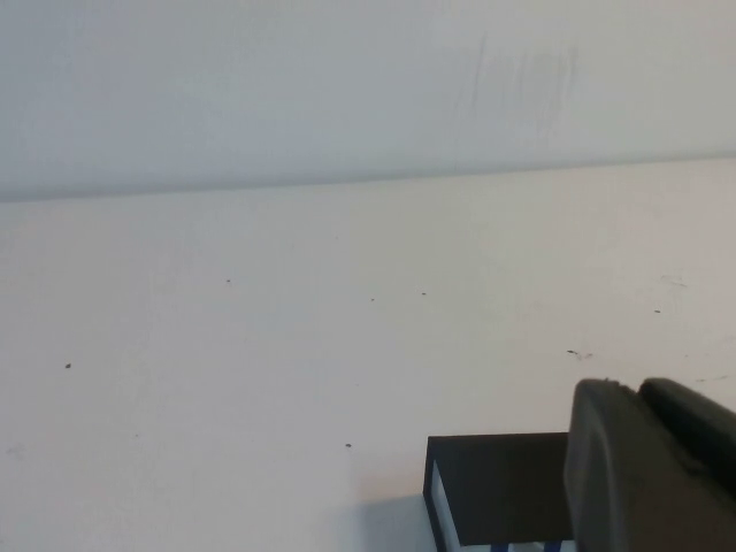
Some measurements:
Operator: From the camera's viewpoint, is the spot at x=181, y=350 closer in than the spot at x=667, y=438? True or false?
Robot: false
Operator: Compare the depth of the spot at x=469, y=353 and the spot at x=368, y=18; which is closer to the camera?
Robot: the spot at x=469, y=353
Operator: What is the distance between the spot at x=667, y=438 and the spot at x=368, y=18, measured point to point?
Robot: approximately 54.2 cm
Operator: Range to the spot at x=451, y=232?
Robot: approximately 59.5 cm
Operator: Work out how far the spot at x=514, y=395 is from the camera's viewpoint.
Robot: approximately 40.9 cm
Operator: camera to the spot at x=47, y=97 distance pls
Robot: approximately 56.0 cm
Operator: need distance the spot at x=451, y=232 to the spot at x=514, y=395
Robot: approximately 21.6 cm
